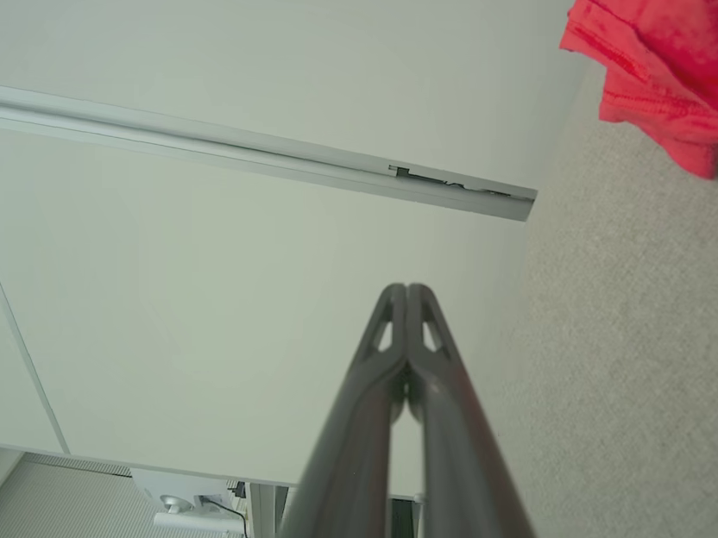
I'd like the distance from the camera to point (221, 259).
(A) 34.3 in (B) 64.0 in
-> (A)
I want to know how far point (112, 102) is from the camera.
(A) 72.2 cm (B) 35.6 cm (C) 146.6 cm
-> (A)
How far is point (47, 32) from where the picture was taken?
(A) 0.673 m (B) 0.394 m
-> (A)
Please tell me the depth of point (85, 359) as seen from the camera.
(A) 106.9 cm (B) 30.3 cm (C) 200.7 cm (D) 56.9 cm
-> (A)
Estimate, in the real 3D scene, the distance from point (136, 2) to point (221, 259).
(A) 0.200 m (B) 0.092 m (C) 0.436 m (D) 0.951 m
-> (C)
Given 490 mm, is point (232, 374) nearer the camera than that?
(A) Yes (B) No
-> (B)
